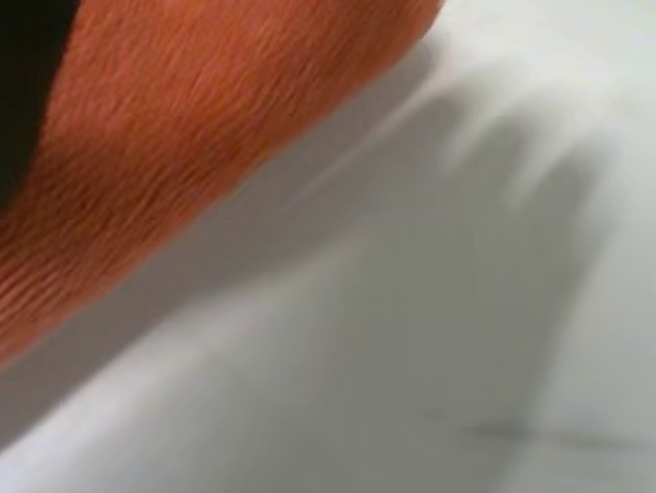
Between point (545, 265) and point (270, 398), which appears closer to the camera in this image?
point (270, 398)

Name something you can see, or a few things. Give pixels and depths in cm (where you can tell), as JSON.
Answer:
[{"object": "folded orange towel", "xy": [176, 81]}, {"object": "white desk", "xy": [580, 372], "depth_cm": 15.5}]

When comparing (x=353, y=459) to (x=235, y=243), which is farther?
(x=235, y=243)

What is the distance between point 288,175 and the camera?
18.6 centimetres

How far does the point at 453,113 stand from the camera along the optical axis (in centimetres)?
21.9

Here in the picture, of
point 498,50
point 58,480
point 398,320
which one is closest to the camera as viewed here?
point 58,480

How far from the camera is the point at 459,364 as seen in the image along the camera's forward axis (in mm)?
150

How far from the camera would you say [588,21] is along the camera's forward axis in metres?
0.298

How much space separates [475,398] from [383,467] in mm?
28

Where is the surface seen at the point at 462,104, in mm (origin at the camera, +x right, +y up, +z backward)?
(49, 51, -225)

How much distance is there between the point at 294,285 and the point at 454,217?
0.054 metres

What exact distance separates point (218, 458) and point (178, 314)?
3.7cm

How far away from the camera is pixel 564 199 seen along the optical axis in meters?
0.199

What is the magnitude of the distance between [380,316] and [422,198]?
0.153 ft

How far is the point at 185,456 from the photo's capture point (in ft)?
0.428

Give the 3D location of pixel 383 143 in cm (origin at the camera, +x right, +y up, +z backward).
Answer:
(1.8, 3.3, -20.2)

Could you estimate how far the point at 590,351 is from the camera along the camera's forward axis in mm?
159

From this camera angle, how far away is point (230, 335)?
0.149 m
